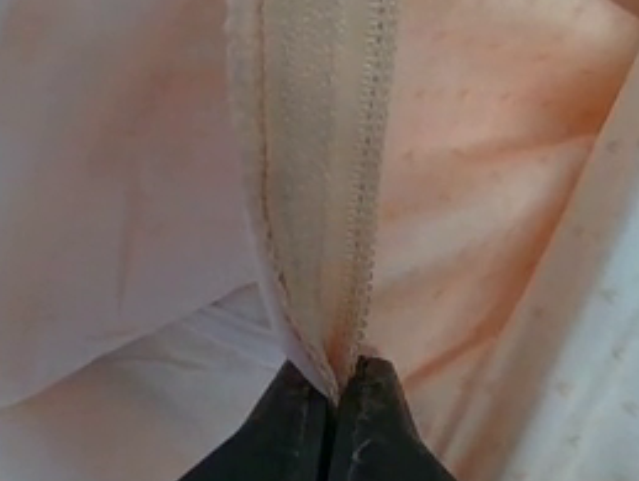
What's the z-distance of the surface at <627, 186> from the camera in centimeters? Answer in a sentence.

I'd estimate 19.2 cm.

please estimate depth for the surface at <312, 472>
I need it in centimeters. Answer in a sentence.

I'd say 9.7 cm.

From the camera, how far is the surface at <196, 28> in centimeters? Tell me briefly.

Roughly 19.0 cm from the viewpoint.

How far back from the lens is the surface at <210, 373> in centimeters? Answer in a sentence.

It's 21.9 cm away.

